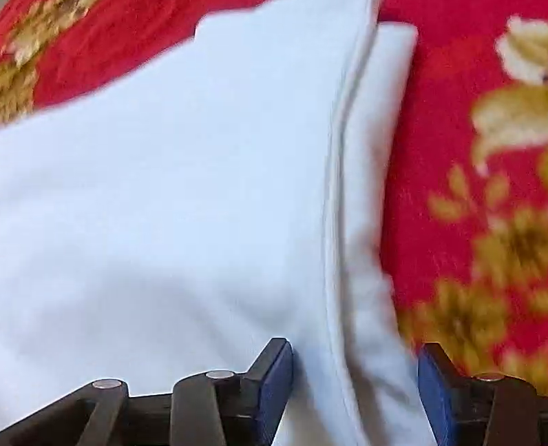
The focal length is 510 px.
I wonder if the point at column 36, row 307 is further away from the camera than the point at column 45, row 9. nope
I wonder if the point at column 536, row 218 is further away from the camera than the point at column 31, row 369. nope
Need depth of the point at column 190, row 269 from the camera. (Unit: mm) 187mm
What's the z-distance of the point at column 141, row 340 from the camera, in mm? 186mm
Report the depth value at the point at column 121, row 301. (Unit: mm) 200mm
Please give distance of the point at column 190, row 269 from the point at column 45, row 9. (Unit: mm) 620mm
